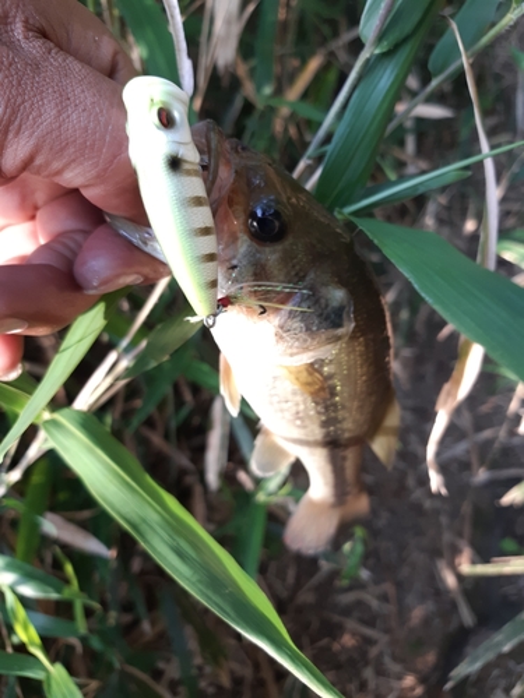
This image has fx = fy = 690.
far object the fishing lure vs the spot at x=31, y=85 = the spot at x=31, y=85
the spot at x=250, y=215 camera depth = 229 millimeters
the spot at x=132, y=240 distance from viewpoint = 245 millimeters
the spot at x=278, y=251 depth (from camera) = 237 millimeters
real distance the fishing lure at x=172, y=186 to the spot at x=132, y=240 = 75 millimeters
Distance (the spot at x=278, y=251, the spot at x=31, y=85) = 94 millimeters
